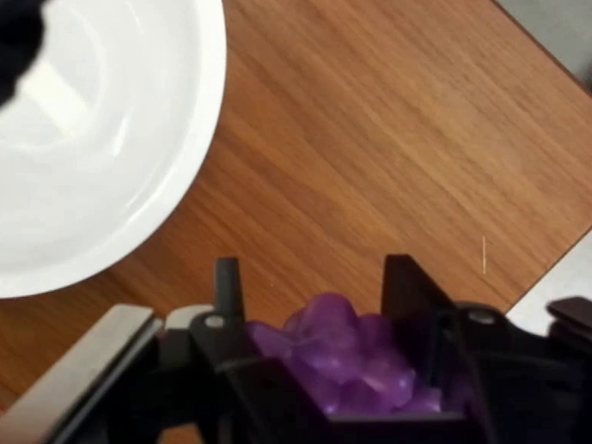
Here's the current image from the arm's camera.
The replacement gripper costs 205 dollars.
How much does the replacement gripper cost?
205 dollars
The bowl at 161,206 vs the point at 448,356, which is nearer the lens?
The point at 448,356.
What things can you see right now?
I can see a round white dish, a brown wood-grain surface, a shiny purple bumpy object and the dark gripper fingers.
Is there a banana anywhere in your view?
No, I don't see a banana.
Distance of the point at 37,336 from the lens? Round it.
31 cm.
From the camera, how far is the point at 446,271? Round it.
33 cm.
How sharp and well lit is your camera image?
The scene is fairly well lit, with glare on the shiny surfaces, but the image is somewhat soft and blurry.
